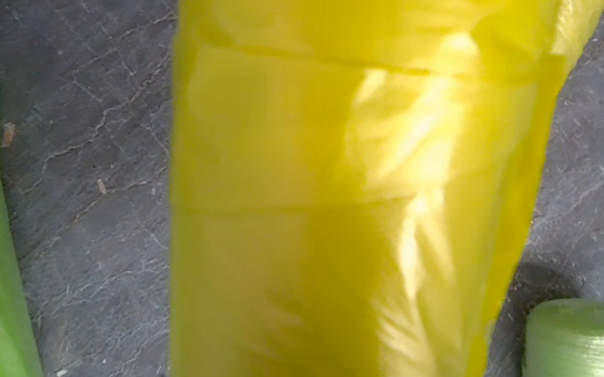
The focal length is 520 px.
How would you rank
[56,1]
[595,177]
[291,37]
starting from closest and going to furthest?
[291,37] < [56,1] < [595,177]

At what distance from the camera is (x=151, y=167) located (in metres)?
0.213

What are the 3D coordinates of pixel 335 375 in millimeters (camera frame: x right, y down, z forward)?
(4, 21, 67)

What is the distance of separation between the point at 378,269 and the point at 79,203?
17.6cm

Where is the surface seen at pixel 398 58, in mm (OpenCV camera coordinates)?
(11, -14, 57)

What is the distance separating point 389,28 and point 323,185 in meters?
0.018

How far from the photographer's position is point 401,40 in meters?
0.057

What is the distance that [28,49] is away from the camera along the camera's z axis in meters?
0.197

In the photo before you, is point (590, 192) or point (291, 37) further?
point (590, 192)

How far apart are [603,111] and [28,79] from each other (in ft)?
0.853

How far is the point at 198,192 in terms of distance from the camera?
0.065m

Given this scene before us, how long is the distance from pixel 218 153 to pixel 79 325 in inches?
7.12

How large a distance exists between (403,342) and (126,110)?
0.561 feet

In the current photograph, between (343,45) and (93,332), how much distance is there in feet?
0.639

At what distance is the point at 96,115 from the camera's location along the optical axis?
0.206 meters

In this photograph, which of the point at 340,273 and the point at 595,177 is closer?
the point at 340,273

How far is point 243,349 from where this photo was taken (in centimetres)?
6.7

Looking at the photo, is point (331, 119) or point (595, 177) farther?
point (595, 177)

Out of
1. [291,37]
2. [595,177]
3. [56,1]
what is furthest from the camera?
[595,177]

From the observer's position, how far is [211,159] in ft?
0.206

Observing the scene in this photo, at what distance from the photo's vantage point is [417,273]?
64 millimetres

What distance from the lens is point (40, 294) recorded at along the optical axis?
21.1 centimetres

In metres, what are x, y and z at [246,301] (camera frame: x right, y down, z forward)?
(-0.007, 0.012, 0.066)
